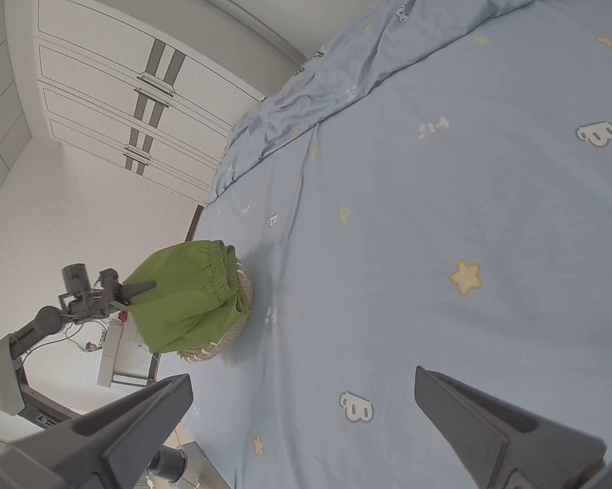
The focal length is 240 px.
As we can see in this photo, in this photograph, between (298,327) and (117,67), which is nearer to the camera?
(298,327)

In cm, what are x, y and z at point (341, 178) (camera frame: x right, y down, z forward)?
(6.9, -12.6, 45.4)

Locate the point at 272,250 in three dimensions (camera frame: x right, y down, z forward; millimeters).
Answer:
(-74, 14, 538)

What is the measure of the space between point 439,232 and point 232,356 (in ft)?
1.584

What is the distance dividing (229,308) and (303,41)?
1.642 m

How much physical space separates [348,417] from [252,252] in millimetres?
445

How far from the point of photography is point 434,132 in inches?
12.82

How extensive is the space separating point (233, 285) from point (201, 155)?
1595 mm

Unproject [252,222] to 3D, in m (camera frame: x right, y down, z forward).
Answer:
(-0.155, -0.065, 0.689)

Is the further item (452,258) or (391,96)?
(391,96)

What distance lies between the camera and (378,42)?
0.462 meters

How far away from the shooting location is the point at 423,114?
0.356 metres

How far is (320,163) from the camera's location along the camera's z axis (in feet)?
1.750

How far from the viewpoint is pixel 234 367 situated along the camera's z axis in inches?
18.74

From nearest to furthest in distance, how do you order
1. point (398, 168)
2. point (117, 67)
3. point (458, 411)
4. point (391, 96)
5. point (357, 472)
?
point (458, 411) → point (357, 472) → point (398, 168) → point (391, 96) → point (117, 67)

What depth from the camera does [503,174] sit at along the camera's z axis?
230 mm

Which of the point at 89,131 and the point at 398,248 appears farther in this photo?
the point at 89,131

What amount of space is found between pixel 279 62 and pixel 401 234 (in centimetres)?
150.9

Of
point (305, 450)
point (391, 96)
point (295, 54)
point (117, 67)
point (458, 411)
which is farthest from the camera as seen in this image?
point (295, 54)

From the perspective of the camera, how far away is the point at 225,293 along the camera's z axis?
42.3 cm

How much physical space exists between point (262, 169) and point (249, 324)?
1.759 ft

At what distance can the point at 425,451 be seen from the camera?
17.6 cm

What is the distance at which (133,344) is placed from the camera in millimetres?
2567
